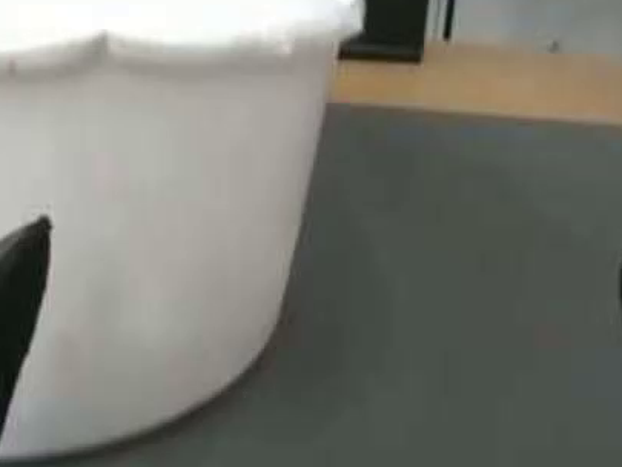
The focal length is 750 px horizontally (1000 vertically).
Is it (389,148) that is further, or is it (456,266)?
(389,148)

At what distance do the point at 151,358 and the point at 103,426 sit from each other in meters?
0.020

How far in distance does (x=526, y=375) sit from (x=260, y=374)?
0.097 m

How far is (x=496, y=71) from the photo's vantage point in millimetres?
710

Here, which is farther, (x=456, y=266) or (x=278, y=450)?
(x=456, y=266)

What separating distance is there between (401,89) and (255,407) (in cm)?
39.3

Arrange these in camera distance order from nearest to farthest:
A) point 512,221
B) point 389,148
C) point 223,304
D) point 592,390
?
point 223,304
point 592,390
point 512,221
point 389,148

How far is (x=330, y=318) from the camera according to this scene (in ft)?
0.950

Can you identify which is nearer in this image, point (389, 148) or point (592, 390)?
point (592, 390)

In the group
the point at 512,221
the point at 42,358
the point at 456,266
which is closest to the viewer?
the point at 42,358

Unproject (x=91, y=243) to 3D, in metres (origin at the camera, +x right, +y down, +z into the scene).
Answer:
(-0.054, 0.002, 0.182)

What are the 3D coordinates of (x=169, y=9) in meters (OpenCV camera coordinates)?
(-0.064, -0.076, 0.338)

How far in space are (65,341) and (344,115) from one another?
351 millimetres

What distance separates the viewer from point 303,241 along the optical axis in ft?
1.121

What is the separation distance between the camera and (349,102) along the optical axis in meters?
0.557

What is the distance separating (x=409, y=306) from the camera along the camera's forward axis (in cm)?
30.3

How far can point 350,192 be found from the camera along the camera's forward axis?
0.399 metres

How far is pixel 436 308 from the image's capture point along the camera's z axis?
1.003 feet

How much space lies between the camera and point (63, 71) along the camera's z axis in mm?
159

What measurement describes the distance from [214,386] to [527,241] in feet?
0.642

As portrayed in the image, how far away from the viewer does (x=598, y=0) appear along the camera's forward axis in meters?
3.135

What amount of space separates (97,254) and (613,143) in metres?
0.440

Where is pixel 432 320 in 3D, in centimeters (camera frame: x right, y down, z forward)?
(4.8, 2.6, 29.6)
